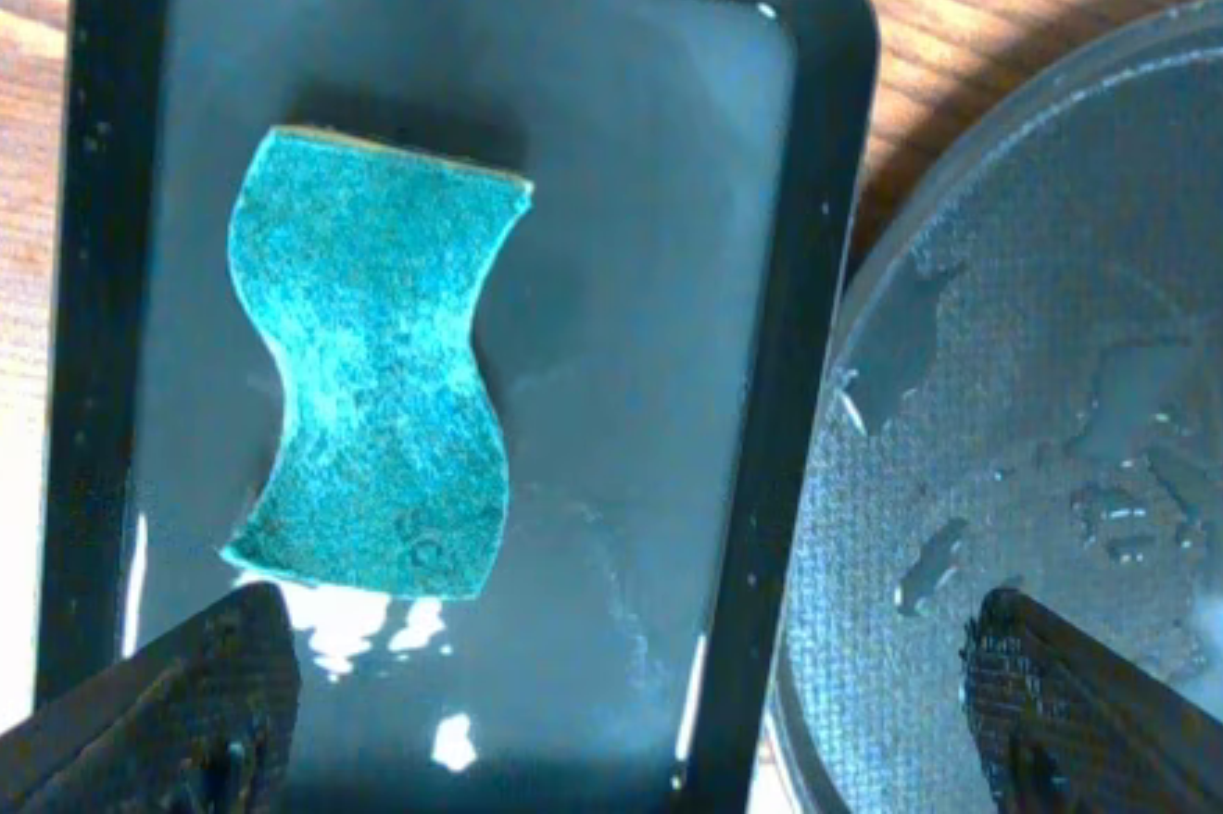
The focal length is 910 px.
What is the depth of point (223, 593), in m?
0.255
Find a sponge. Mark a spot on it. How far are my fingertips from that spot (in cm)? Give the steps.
Where the fingertips would meet: pixel (621, 634), depth ≈ 9.5 cm
Sponge: pixel (368, 220), depth ≈ 22.0 cm
Ahead = object depth - fingertip depth = 22.0 - 9.5 = 12.5 cm
Right of the fingertips ≈ -6.3 cm
Down from the fingertips ≈ -5.7 cm
Total distance = √(ahead² + right² + down²) = √(12.5² + (-6.3)² + (-5.7)²) = 15.1 cm
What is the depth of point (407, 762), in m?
0.275
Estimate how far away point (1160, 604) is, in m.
0.317
